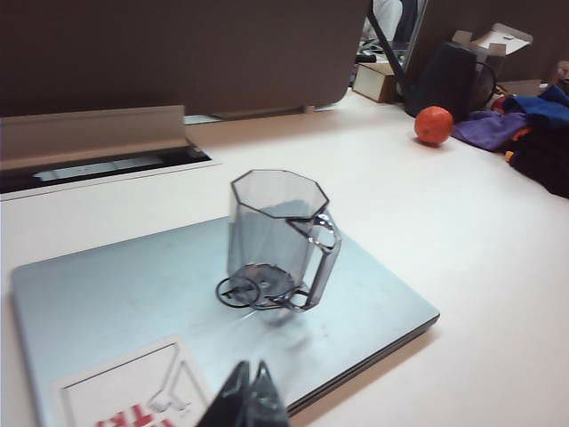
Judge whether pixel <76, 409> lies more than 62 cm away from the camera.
Nope
